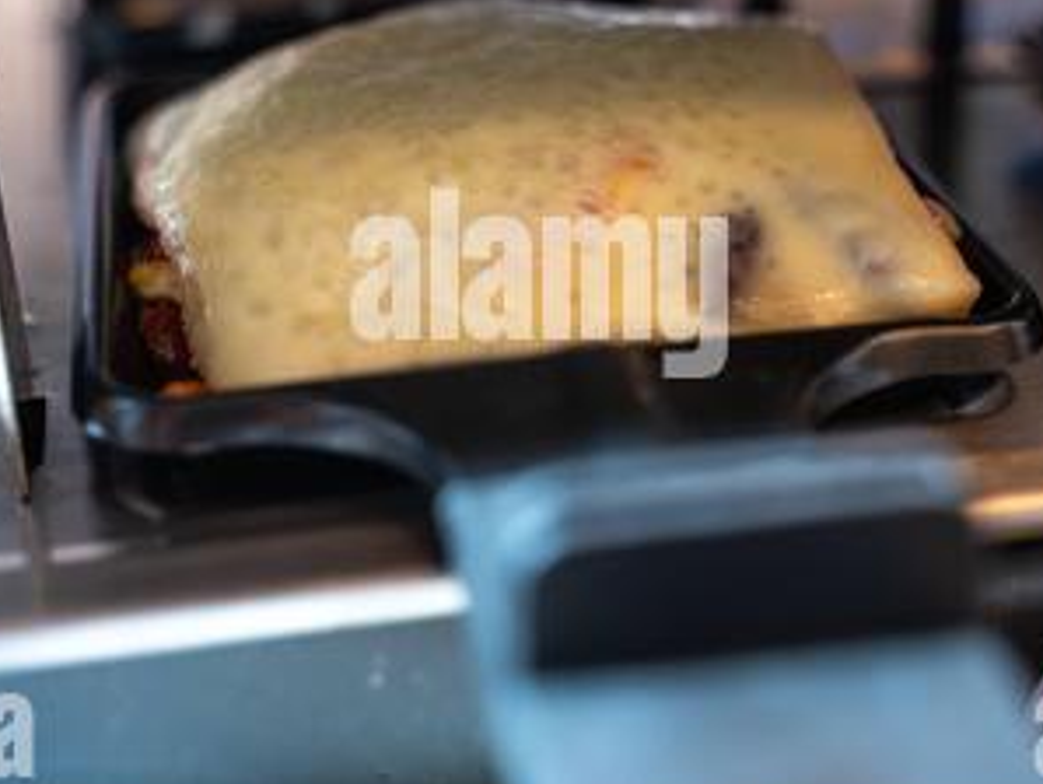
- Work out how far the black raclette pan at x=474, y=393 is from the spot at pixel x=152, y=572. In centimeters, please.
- 3.8 cm.
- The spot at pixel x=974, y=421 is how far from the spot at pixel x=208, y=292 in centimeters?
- 8.5 cm.
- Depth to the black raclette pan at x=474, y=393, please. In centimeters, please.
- 26.0 cm.
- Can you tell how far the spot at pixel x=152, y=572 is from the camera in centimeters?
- 26.6 cm.
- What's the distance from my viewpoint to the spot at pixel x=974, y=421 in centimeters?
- 28.7 cm.
